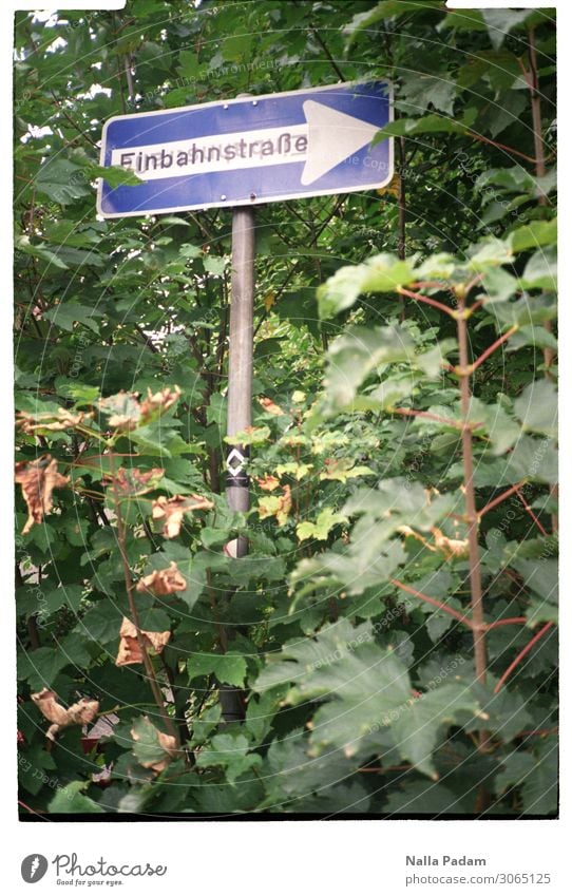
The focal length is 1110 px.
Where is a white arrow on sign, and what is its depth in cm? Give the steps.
Position in the image: (256, 148)
Endpoints: (111, 163), (377, 131)
Apparent size = √((377 - 111)² + (163 - 131)²) = 268 px
Actual size ≈ 73.2 cm
Distance = focal length × actual size / apparent size = 1110 × 73.2 / 268 = 303.2 cm
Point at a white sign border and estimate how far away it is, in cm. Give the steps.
Position in the image: (259, 199)
Endpoints: (98, 178), (392, 138)
Apparent size = √((392 - 98)² + (178 - 138)²) = 297 px
Actual size ≈ 78.9 cm
Distance = focal length × actual size / apparent size = 1110 × 78.9 / 297 = 294.9 cm
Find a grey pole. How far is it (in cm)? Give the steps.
Position in the image: (240, 397)
Endpoints: (231, 718), (244, 211)
Apparent size = √((244 - 231)² + (718 - 211)²) = 507 px
Actual size ≈ 146.5 cm
Distance = focal length × actual size / apparent size = 1110 × 146.5 / 507 = 320.7 cm
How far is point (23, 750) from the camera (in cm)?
302.6
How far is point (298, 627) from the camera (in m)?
3.03
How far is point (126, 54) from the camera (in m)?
3.41
